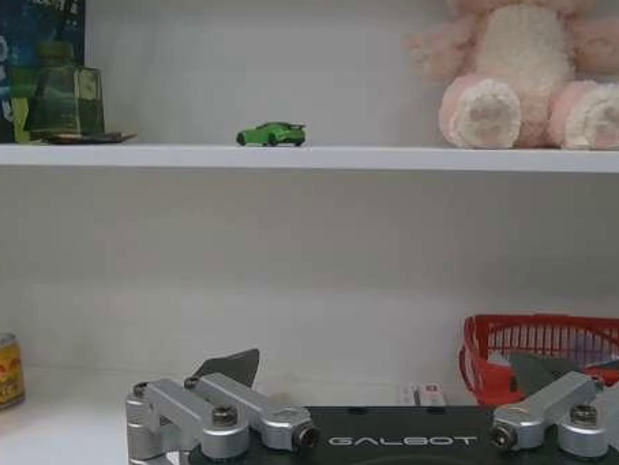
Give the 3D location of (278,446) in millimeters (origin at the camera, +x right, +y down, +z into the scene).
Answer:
(-7, 50, 126)

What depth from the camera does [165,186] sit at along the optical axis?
77.9cm

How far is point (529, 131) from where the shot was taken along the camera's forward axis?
539 mm

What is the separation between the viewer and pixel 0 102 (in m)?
0.65

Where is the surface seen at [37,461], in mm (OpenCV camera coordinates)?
(-301, 256, 621)

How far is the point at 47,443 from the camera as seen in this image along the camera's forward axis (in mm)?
654

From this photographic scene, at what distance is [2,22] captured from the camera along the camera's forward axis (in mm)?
640

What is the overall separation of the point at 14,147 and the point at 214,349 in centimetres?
39.6

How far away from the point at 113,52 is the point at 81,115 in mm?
157

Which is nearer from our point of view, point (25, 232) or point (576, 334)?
point (576, 334)

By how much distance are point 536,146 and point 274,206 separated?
35.8 centimetres

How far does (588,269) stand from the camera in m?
0.69

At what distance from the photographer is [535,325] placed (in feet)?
2.33

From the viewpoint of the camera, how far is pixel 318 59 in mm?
708

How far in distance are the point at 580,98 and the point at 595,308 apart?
1.151ft

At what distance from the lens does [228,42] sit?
0.73 metres

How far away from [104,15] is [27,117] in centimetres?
18.9

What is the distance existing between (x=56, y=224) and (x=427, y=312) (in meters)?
0.56

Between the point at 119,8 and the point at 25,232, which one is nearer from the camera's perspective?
the point at 119,8

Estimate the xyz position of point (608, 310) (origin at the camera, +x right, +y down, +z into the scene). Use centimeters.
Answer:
(40.9, 10.7, 69.8)

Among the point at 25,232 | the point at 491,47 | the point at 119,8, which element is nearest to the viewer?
the point at 491,47

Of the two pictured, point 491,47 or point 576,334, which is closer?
point 491,47

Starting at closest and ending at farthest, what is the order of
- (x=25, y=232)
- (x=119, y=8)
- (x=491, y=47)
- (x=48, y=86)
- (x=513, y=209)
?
(x=491, y=47) → (x=48, y=86) → (x=513, y=209) → (x=119, y=8) → (x=25, y=232)
